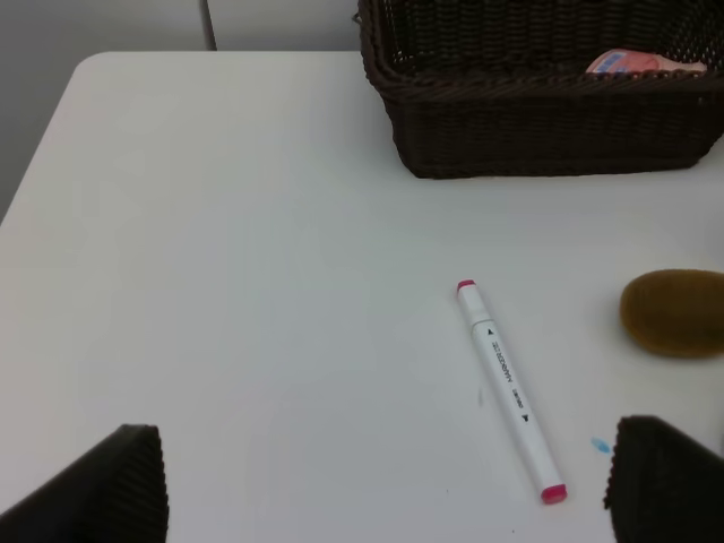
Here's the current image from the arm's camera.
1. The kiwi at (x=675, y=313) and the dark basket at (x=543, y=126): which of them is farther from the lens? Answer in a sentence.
When the kiwi at (x=675, y=313) and the dark basket at (x=543, y=126) are compared by camera distance, the farther is the dark basket.
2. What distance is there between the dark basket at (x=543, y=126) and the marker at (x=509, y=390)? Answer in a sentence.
The actual distance between the dark basket at (x=543, y=126) and the marker at (x=509, y=390) is close to 20.7 cm.
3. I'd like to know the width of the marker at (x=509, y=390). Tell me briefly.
The marker at (x=509, y=390) is approximately 1.6 cm in width.
